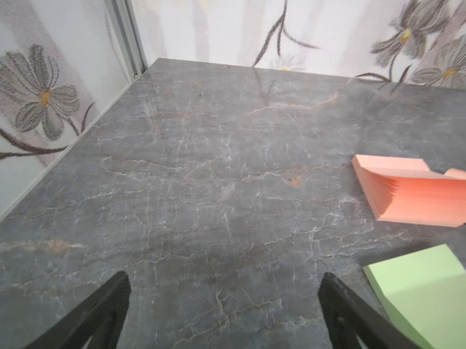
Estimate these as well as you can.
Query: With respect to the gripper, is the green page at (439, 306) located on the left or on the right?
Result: Right.
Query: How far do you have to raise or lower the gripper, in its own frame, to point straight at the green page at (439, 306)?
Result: Down: 2.2 inches.
